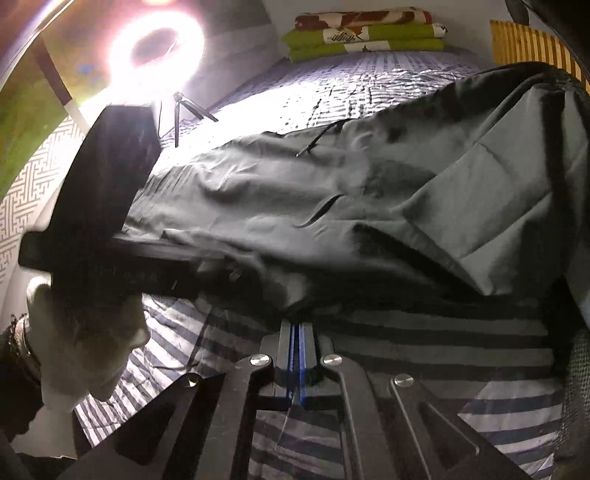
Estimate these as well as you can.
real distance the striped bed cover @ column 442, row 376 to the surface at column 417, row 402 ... 9.5cm.
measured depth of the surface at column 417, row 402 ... 5.2cm.
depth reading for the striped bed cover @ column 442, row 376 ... 11.4cm.
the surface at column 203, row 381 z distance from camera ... 6.5cm.
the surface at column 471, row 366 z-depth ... 10.7cm.
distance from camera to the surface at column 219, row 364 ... 18.2cm.
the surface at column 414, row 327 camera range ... 14.1cm.
